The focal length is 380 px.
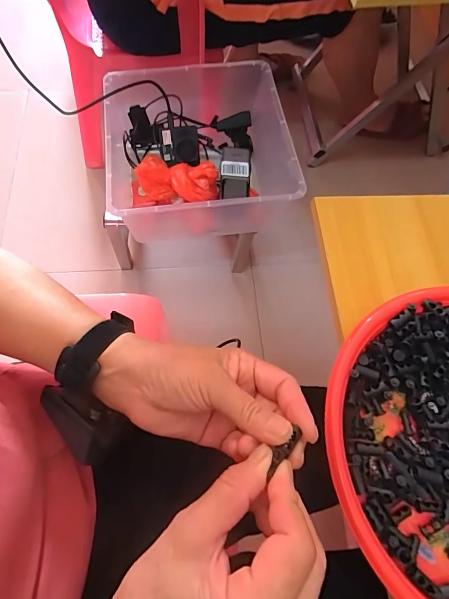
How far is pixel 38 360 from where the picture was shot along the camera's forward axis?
0.292 metres

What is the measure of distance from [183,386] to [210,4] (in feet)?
2.183

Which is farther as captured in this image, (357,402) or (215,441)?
(357,402)

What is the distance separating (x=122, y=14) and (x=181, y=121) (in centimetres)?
21.1

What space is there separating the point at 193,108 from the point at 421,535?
727 millimetres

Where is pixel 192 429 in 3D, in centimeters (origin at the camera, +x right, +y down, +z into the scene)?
(-2.4, 8.7, 28.1)

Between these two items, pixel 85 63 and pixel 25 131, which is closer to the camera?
pixel 85 63

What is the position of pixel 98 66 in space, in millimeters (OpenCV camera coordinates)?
(-253, -468, 694)

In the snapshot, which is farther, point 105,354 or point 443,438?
point 443,438

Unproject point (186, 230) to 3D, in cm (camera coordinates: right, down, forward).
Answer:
(-7.1, -12.8, 67.9)

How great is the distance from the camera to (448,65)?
1.129 m

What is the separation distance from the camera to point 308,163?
102.9 centimetres

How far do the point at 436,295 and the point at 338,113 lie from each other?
0.910m

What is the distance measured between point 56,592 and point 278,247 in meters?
0.759

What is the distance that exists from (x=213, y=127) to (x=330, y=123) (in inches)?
19.15

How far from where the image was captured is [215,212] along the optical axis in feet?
2.195

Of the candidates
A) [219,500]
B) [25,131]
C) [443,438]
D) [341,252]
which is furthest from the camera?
[25,131]

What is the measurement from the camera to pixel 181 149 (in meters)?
0.685

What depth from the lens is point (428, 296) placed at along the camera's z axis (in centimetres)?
34.5

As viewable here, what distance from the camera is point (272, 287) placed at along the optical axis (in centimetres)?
95.0

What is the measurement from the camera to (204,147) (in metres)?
0.766

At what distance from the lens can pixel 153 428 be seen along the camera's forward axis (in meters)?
0.274

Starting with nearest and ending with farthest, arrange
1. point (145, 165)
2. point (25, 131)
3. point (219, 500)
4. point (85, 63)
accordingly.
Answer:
point (219, 500), point (145, 165), point (85, 63), point (25, 131)
